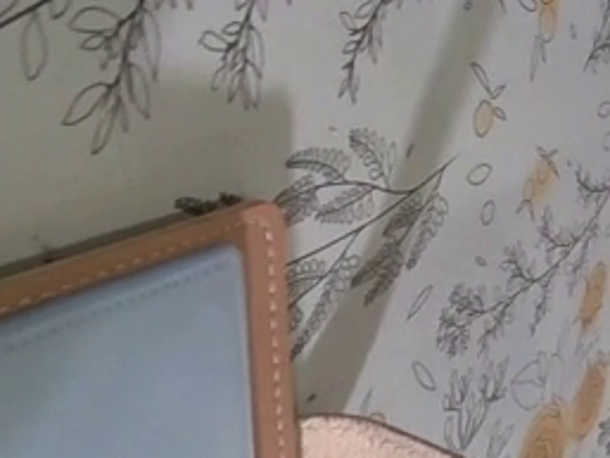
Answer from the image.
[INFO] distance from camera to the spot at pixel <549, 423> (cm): 27.7
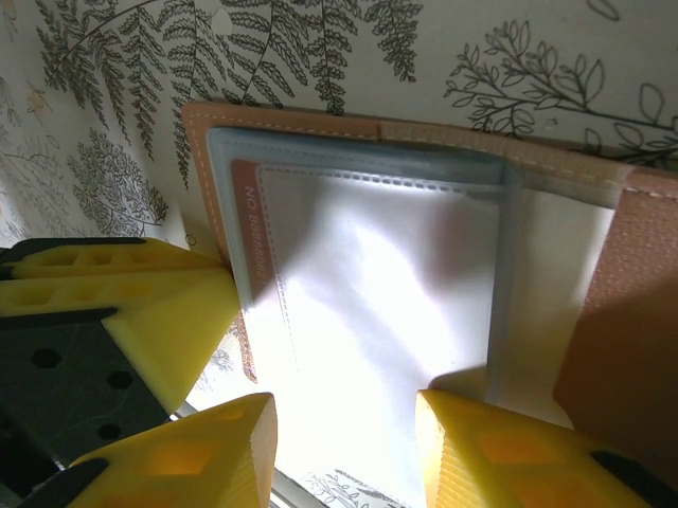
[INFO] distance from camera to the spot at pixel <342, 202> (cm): 8.9
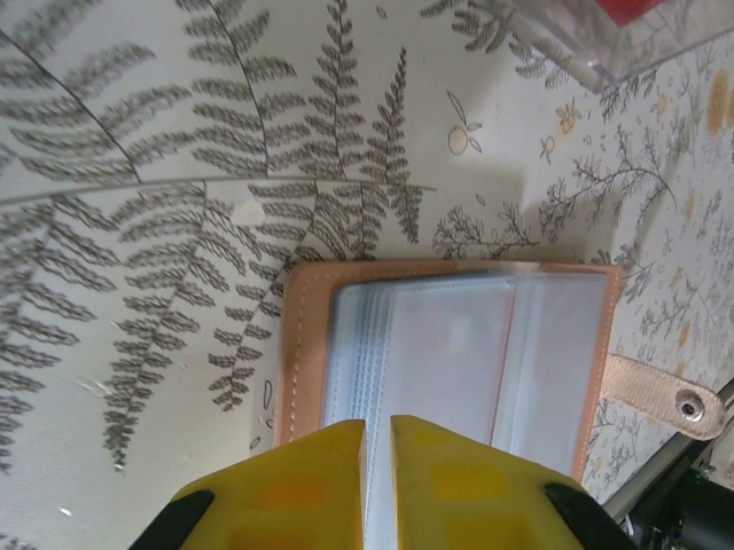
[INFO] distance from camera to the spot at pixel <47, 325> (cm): 7.3
